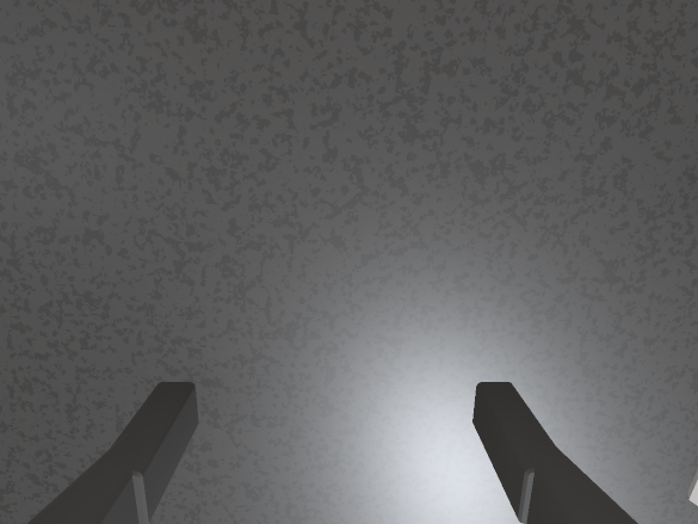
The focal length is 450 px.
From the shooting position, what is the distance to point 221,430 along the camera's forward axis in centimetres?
11.8

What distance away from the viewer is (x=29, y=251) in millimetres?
106

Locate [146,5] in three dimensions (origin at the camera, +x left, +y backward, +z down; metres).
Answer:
(0.040, -0.092, -0.051)

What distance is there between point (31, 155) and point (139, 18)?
0.038m

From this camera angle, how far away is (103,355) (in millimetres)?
112

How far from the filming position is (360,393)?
115 millimetres

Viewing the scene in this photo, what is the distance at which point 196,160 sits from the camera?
10.0cm

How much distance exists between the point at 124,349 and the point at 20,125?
5.4 cm

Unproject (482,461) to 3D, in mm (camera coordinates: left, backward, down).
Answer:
(-36, -120, 53)

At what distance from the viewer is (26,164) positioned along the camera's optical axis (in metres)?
0.101

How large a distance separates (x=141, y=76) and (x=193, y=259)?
0.131ft

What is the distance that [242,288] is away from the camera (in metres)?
0.108

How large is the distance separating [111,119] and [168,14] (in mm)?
25

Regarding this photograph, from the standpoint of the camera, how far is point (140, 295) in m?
0.108

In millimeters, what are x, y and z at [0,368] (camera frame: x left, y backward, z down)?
(86, -113, 26)

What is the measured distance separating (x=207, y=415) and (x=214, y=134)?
0.229 ft

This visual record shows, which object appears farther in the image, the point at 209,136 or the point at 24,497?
the point at 24,497

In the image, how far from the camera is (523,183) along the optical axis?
0.101 m

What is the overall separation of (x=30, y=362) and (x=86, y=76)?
0.229ft
